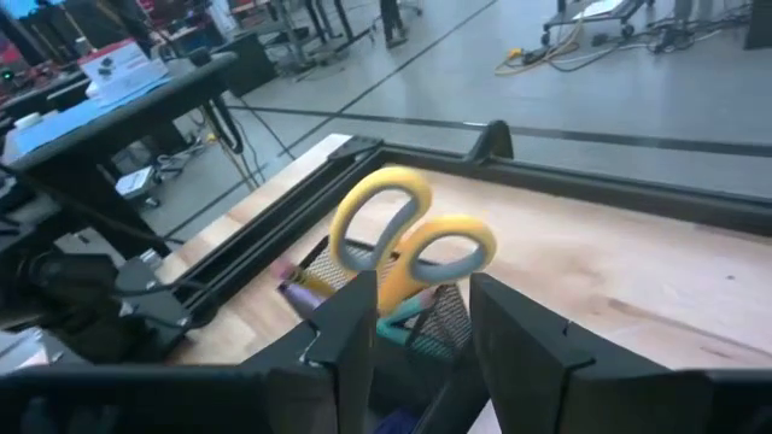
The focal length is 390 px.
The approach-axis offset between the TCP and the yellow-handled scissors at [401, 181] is 75 millimeters.
